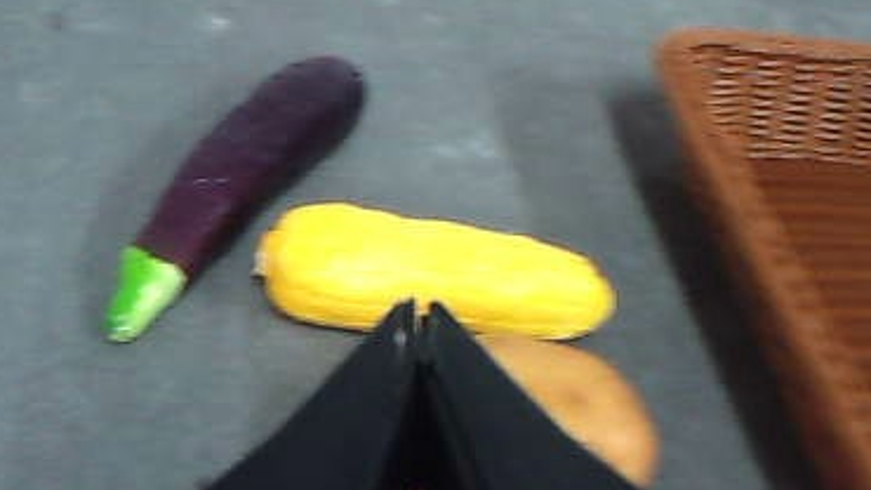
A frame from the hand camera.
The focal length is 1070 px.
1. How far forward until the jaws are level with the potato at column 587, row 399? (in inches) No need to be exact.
6
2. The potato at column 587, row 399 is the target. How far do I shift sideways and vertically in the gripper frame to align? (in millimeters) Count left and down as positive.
(-52, 123)
